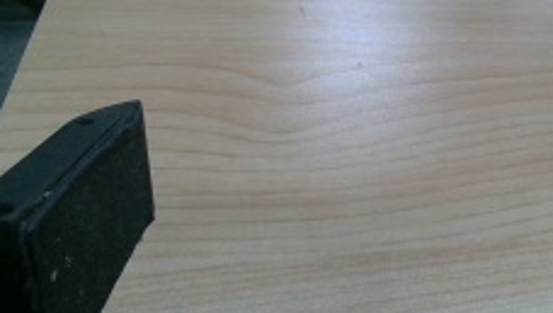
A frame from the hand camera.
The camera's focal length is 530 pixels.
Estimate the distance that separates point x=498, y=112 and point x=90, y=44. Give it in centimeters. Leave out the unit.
15.5
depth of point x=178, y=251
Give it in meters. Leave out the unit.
0.145
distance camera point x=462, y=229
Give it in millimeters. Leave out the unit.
152
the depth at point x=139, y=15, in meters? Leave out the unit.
0.219
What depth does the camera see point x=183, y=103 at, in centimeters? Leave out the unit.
18.4
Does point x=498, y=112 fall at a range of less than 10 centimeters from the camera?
No.
